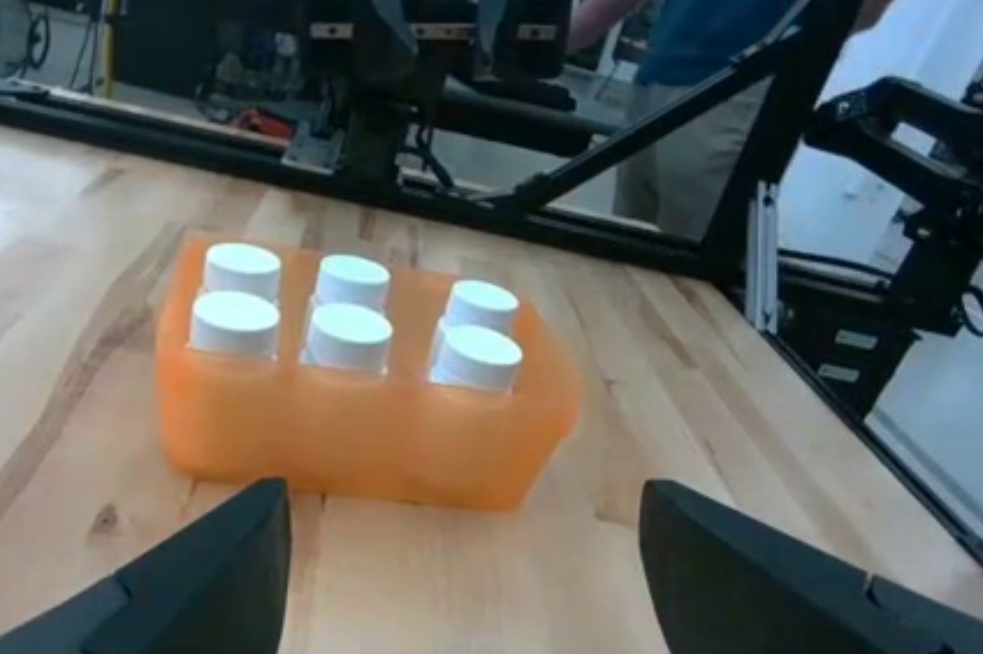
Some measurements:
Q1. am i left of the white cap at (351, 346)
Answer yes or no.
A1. No.

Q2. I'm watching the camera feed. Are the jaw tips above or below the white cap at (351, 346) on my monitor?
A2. The jaw tips appear below the white cap at (351, 346) in the photo.

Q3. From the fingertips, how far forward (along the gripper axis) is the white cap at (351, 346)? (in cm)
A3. Moving straight along its axis, the tool tip reaches the level of the white cap at (351, 346) after 17.6 cm.

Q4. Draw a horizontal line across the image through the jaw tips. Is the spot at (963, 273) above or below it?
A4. In the image, the spot at (963, 273) is above the jaw tips.

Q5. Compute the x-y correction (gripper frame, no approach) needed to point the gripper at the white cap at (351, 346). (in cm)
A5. In the tool frame, pointing the fingers straight at the white cap at (351, 346) calls for a shift of 2.9 cm left and 3.0 cm down.

